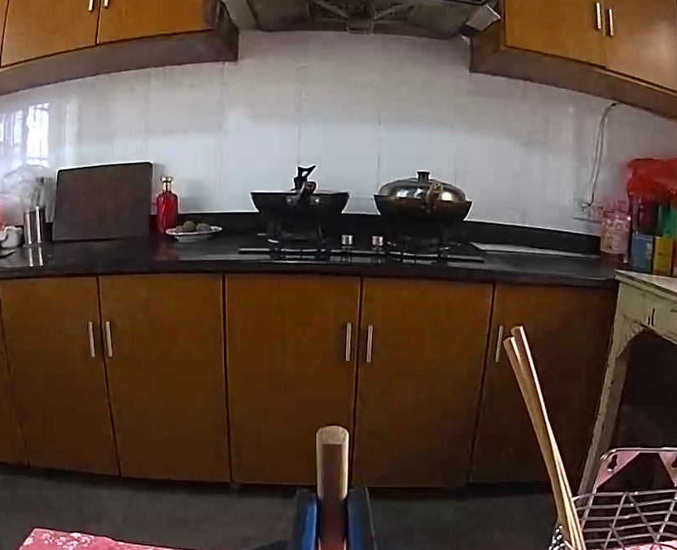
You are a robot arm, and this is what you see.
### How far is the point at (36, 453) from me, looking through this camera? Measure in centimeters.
148.4 cm.

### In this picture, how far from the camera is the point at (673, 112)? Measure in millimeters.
1812 mm.

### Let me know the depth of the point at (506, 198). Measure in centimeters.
197.4 cm.

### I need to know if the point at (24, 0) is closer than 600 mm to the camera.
No.

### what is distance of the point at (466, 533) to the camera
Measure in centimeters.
136.8 cm.

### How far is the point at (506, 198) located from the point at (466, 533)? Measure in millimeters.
1277 mm.

